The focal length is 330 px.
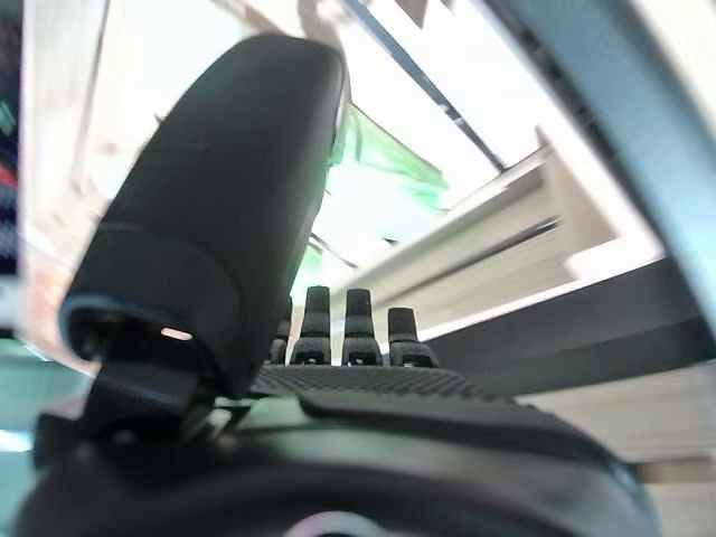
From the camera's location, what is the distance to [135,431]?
0.162 feet

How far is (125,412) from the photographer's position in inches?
1.93

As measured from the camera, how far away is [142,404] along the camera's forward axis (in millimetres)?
49

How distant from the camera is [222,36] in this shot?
0.924ft

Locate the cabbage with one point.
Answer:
(380, 169)

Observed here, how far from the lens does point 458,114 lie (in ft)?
1.018

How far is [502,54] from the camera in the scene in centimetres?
18.0

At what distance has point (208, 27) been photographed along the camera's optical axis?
0.282 m

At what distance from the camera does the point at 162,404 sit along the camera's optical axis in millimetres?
49

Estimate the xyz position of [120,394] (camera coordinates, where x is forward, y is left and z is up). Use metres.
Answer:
(0.049, 0.030, -0.018)

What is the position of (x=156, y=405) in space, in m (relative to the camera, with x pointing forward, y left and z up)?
(0.049, 0.025, -0.019)
